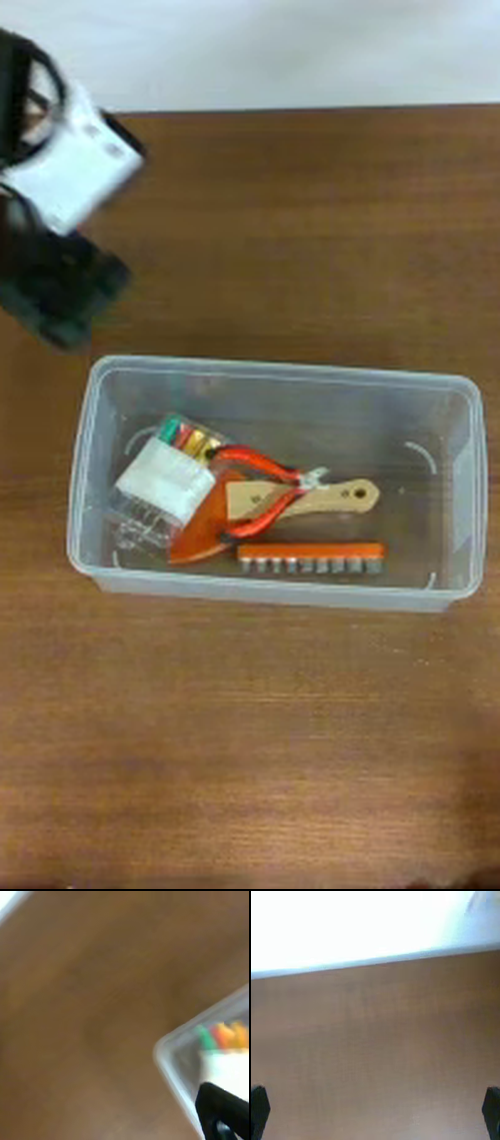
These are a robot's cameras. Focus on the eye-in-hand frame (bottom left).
Which is the more faraway one, the marker pack at (236, 1072) or the point at (102, 1089)?
That would be the point at (102, 1089).
Which is the more faraway one, the point at (25, 1107) or the point at (215, 1058)?
That would be the point at (25, 1107).
What's the camera depth reading for the point at (107, 1029)?
The camera is 34.5 centimetres from the point at (107, 1029).
Find the real distance, not the image one, between the point at (107, 1029) and the point at (215, 1058).
Close to 15.0 centimetres.
Give the depth of the point at (108, 1096) relative to the camera.
The camera is 33.9 centimetres from the point at (108, 1096).
how far away is the marker pack at (236, 1072) from the point at (102, 1089)
Around 18.0 centimetres.
